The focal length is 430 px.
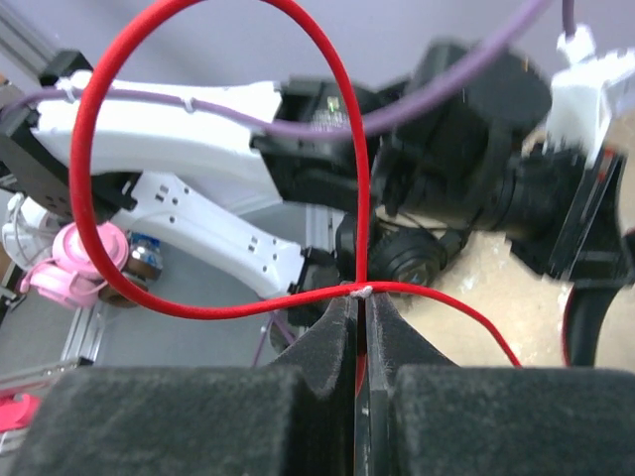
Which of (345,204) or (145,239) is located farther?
(145,239)

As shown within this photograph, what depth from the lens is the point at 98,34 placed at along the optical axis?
1.928 ft

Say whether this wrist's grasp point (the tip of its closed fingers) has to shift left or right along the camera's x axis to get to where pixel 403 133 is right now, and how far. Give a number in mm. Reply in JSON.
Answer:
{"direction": "right", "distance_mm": 31}

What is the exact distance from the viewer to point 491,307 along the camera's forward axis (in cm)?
53.8

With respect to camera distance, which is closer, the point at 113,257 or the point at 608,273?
the point at 608,273

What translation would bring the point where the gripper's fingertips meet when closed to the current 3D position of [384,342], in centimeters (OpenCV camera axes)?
(-0.2, 0.4, -5.9)

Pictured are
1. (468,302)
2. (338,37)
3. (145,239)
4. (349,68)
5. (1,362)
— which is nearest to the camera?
(468,302)

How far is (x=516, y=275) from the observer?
0.55 meters

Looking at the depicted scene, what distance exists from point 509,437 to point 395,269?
513 mm

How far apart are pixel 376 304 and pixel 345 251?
18.13 inches

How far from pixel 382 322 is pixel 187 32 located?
0.60 meters

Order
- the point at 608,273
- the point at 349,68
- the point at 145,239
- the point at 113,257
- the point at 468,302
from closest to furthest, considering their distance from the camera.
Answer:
the point at 608,273 < the point at 468,302 < the point at 349,68 < the point at 113,257 < the point at 145,239

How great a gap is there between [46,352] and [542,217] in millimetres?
2433

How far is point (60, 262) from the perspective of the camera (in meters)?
0.73

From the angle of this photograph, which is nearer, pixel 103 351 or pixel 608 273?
pixel 608 273

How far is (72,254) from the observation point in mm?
733

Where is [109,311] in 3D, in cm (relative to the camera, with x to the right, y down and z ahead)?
(-39.1, 14.1, 86.0)

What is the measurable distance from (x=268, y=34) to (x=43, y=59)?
0.949 feet

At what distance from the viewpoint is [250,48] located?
607mm

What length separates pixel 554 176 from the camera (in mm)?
274

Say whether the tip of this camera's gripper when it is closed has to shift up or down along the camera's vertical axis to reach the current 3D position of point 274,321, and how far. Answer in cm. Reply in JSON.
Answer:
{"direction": "down", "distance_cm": 11.0}

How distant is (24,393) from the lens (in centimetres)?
81.9

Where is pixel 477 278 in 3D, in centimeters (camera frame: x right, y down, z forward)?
(21.9, 5.5, 56.8)

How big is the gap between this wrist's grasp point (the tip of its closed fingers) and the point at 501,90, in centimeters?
12.9

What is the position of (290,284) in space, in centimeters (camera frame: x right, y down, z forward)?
(-2.9, 5.2, 49.0)

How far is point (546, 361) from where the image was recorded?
47.4cm

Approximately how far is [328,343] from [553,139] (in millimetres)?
278
